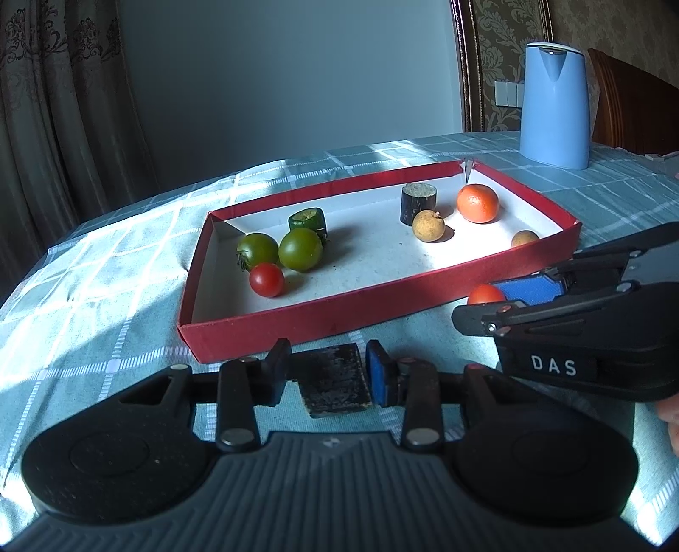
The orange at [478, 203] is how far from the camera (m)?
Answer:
~0.272 m.
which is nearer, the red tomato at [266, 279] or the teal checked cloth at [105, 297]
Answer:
The red tomato.
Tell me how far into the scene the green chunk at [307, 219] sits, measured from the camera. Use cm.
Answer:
~26.2 cm.
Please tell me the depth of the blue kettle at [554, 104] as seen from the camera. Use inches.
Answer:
~15.3 in.
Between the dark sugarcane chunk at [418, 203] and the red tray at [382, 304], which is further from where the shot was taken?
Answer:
The dark sugarcane chunk.
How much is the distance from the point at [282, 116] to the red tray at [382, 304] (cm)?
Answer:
~104.3 cm.
